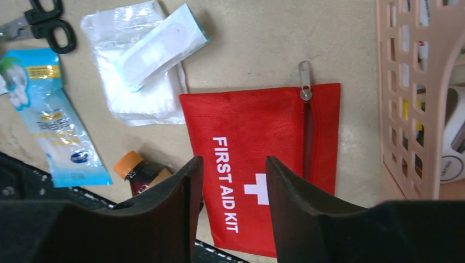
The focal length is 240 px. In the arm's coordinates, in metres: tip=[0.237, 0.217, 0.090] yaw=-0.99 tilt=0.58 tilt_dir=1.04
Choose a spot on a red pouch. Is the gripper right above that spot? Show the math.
Red pouch: pixel (247, 126)
Where the gripper would land: (255, 126)
Error right in the picture ≈ -0.008 m
Error up in the picture ≈ -0.001 m
Picture right, in the arm's axes = (cos(yaw), sin(yaw)) = (cos(-0.99), sin(-0.99)) = (0.549, -0.836)
Picture up, in the arm's axes = (-sin(yaw), cos(yaw)) = (0.836, 0.549)
Move = error right × picture right + error up × picture up = -0.008 × (0.549, -0.836) + (-0.001) × (0.836, 0.549) = (-0.005, 0.006) m
Goal = tip + move = (0.237, 0.217) + (-0.005, 0.006) = (0.232, 0.223) m
Distance to move = √((-0.005)² + 0.006²) = 0.008 m
Lined up (within 0.02 m)? 0.008 < 0.02, so yes
